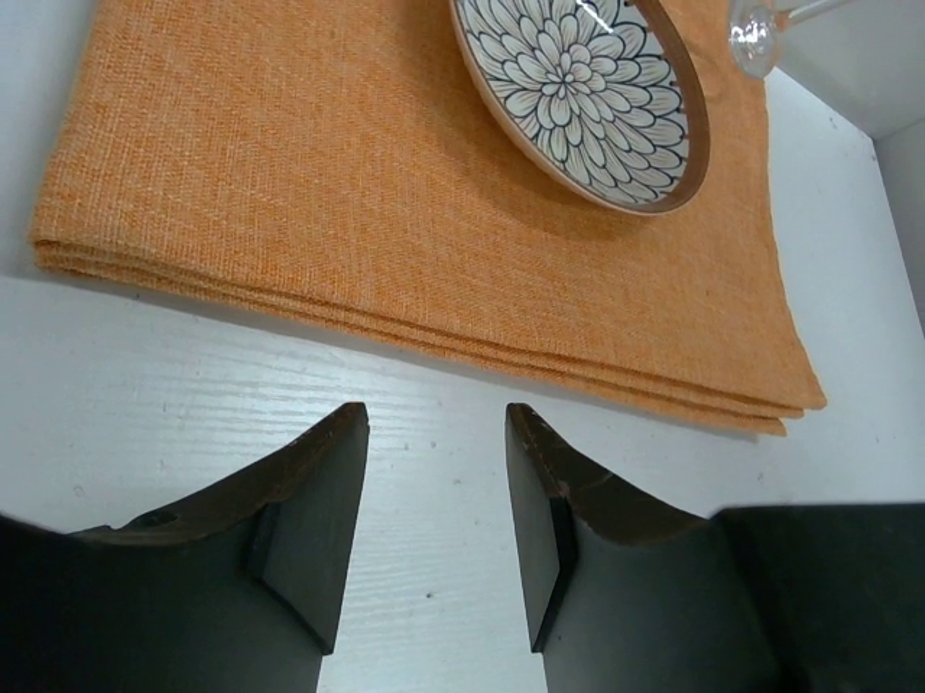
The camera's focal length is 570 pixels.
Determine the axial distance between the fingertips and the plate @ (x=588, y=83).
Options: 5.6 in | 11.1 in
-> 11.1 in
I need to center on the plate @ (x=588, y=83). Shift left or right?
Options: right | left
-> right
